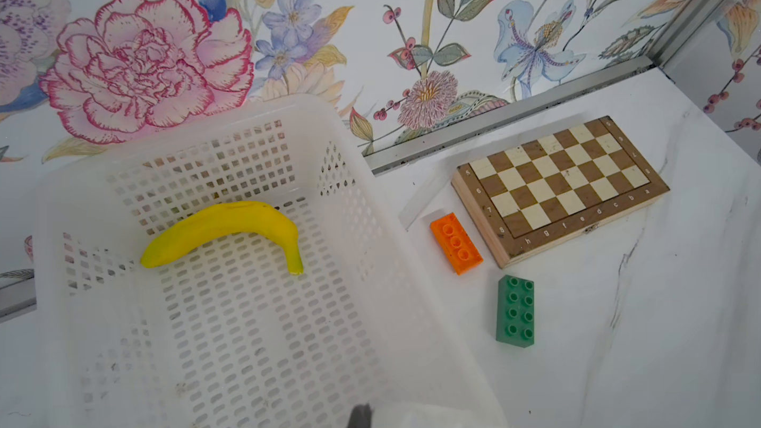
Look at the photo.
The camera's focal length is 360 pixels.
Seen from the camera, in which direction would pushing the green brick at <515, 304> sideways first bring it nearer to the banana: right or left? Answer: Left
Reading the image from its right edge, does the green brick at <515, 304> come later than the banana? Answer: No
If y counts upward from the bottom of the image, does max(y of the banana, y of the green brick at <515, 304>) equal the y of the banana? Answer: Yes
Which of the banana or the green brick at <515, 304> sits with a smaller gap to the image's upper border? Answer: The banana
